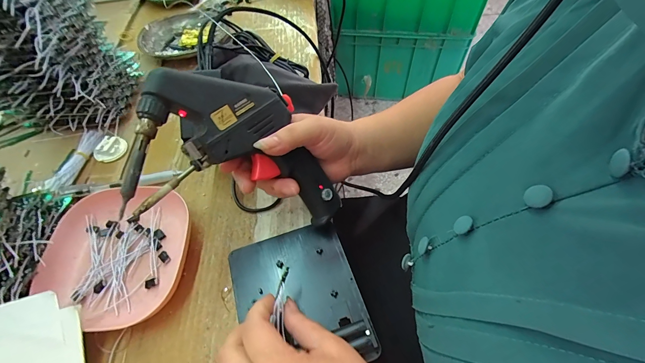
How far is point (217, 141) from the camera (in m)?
0.243
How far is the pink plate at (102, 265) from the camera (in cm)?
30.9
